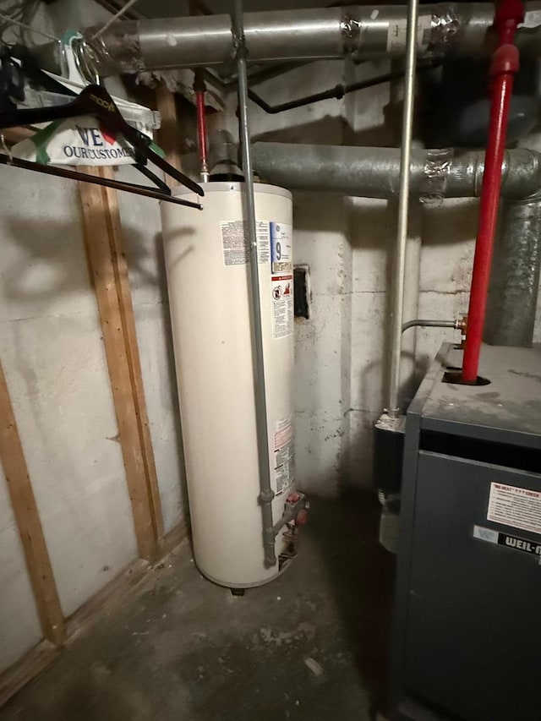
[INFO] closest between the vertical red pipe at pixel (x=201, y=121) and the black pipe at pixel (x=334, y=90): The vertical red pipe
[INFO] the vertical red pipe at pixel (x=201, y=121) max extent: 0.4 m
[INFO] the galvanized metal pipe at pixel (x=429, y=324) measured length: 0.2 m
[INFO] the boiler unit at pixel (x=232, y=374)_width: 0.4 m
[INFO] direct distance the white warning label on boiler at pixel (x=284, y=454)–the wooden stud at pixel (x=123, y=360): 0.7 m
